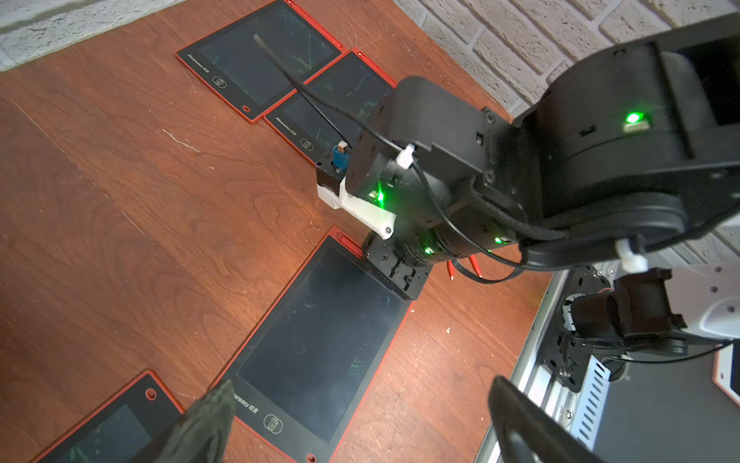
> Test item: indicate whether the writing tablet at column 353, row 84 is located left or right of the gripper.
(A) left
(B) right
(A)
> What forward advance puts the fingertips level with the writing tablet at column 353, row 84?
(A) 1.700 m
(B) 0.211 m
(C) 0.848 m
(D) 0.423 m
(D)
> Before grasping, in my camera's picture, do I need to go up or down to point straight at the writing tablet at column 353, row 84?
(A) up
(B) down
(A)
